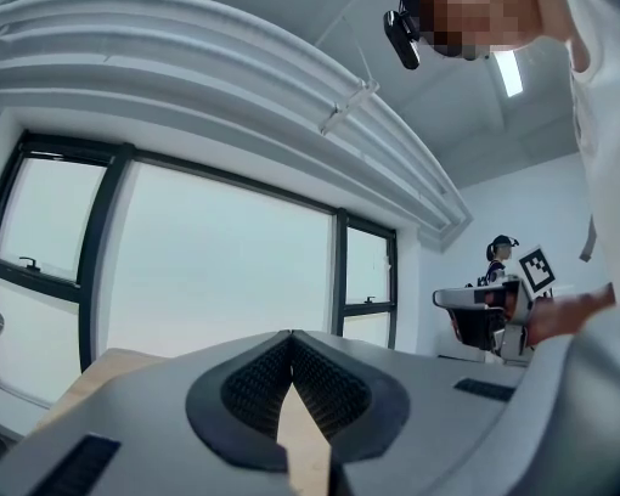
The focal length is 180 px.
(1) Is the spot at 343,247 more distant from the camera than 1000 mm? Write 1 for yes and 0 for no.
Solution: 1
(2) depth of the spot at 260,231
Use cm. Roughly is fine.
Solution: 127 cm.
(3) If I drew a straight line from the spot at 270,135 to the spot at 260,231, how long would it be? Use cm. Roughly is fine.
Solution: 65 cm or so.
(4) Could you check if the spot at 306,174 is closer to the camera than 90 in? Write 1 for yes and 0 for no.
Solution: 1
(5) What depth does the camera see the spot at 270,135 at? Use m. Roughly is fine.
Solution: 1.01 m, roughly.
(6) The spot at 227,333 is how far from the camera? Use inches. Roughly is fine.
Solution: The depth is 41 in.
